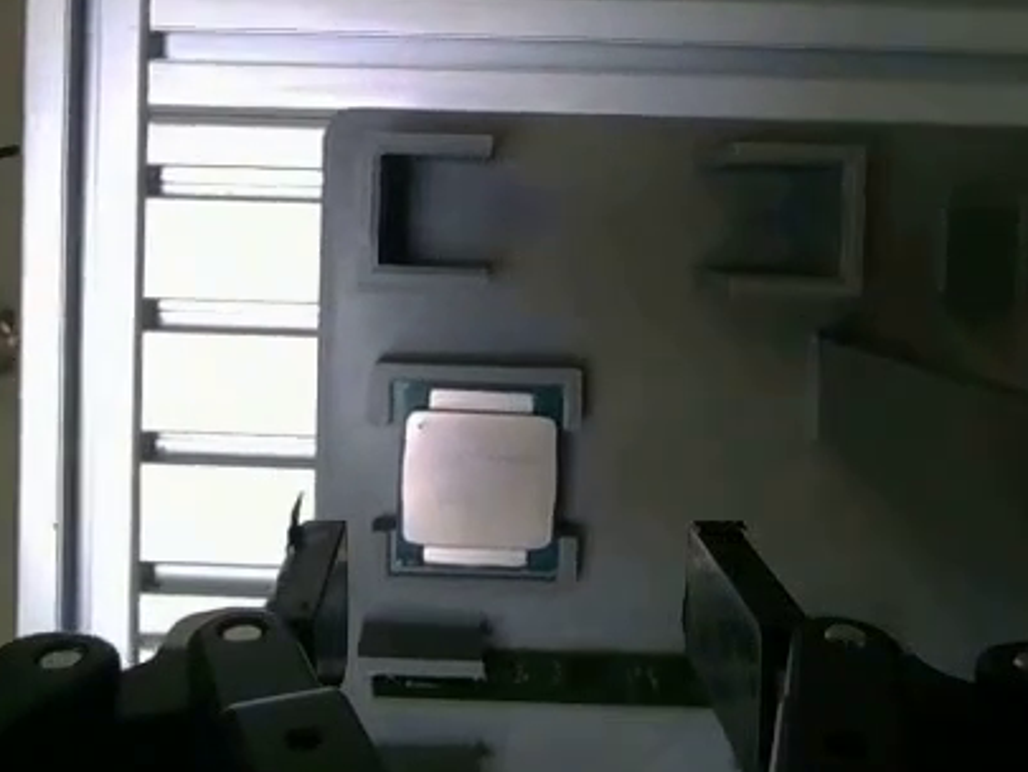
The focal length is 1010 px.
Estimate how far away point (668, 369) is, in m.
0.288
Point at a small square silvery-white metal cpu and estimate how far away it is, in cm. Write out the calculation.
Pixel: (475, 471)
Opposite edges: (402, 481), (554, 481)
Size in the image = 554 - 402 = 152 px
Actual size ~ 4.2 cm
Distance from the camera = focal length * actual size / size in the image = 1010 * 4.2 / 152 = 27.9 cm
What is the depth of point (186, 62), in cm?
29.4
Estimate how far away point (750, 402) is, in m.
0.288
